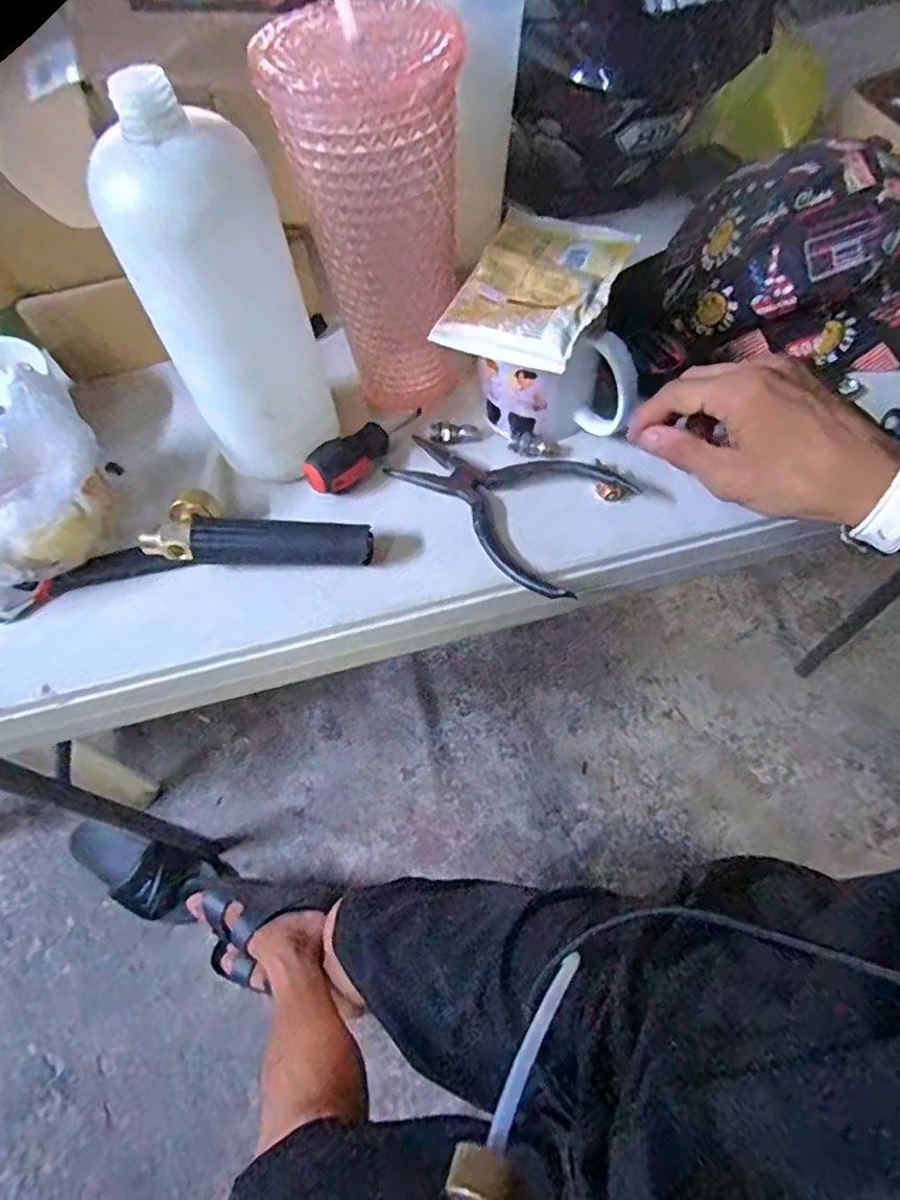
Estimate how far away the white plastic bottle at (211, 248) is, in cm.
35.7
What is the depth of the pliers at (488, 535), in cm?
40.9
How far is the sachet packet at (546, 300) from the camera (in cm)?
37.4
